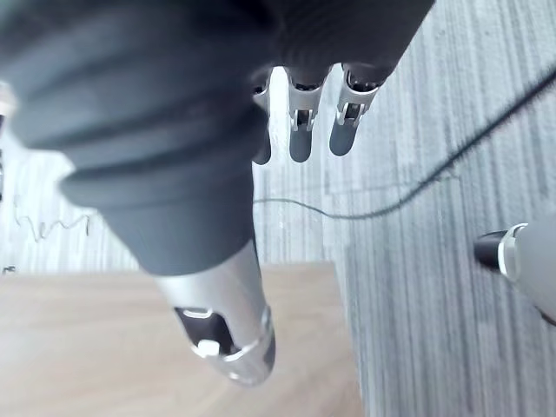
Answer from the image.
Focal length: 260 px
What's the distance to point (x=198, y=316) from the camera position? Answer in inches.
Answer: about 2.9 inches
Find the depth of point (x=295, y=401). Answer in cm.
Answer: about 37.1 centimetres
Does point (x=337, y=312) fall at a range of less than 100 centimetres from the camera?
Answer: yep
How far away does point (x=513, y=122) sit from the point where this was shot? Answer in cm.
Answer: about 49.6 centimetres
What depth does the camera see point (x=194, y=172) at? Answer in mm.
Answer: about 48 millimetres
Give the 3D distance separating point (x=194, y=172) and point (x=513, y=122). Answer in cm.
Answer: about 68.1 centimetres
